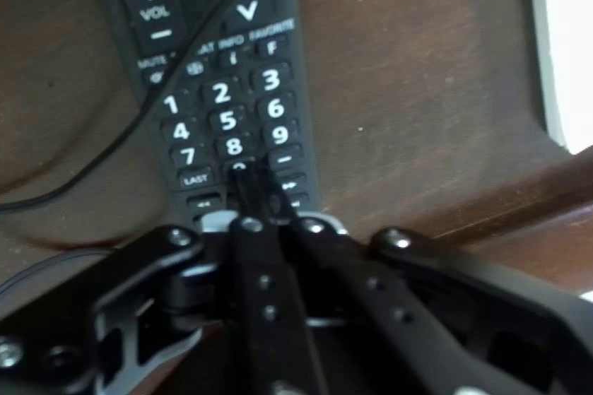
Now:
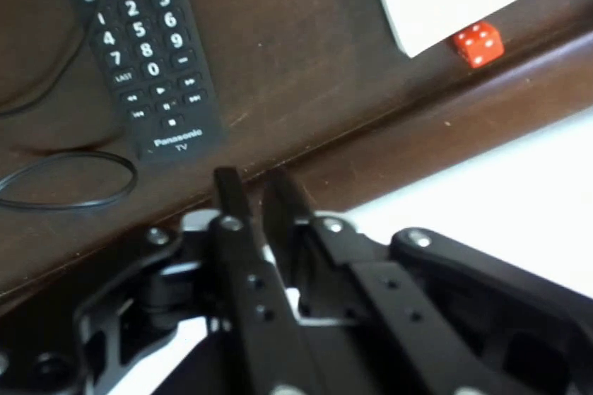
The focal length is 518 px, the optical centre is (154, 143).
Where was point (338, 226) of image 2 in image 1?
on the gripper
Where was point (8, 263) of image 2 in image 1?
hidden
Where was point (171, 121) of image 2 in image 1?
hidden
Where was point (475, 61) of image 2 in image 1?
out of view
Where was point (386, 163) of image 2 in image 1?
hidden
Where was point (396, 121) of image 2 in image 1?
[524, 224]
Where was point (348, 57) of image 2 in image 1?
[477, 146]
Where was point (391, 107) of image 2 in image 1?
[518, 204]
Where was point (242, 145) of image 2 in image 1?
hidden
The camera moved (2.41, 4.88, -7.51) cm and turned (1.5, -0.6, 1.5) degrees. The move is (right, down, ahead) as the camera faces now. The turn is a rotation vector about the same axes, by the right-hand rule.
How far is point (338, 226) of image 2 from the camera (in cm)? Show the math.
In image 1: it moves with the camera, so can't triangulate
Estimated depth: about 12.6 cm
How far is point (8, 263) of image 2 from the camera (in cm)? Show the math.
In image 1: hidden, so can't triangulate
Estimated depth: about 36.6 cm
